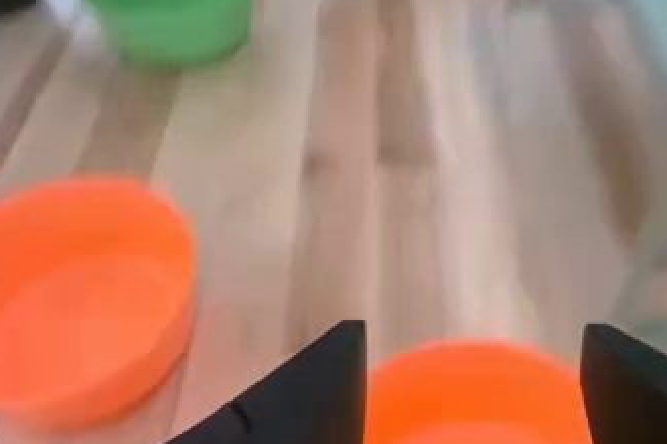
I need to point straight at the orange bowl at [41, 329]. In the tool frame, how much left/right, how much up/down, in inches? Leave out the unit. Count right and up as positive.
(-7.3, -3.7)
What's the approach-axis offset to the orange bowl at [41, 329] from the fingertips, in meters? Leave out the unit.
0.178
